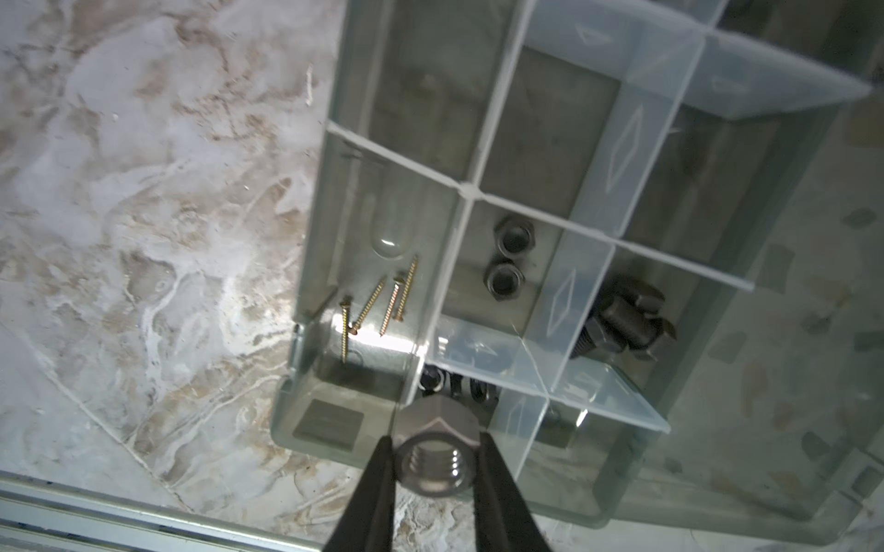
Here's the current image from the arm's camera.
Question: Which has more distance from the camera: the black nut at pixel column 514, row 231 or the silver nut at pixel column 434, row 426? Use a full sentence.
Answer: Comparing how far the silver nut at pixel column 434, row 426 and the black nut at pixel column 514, row 231 are from the camera, the farther is the black nut.

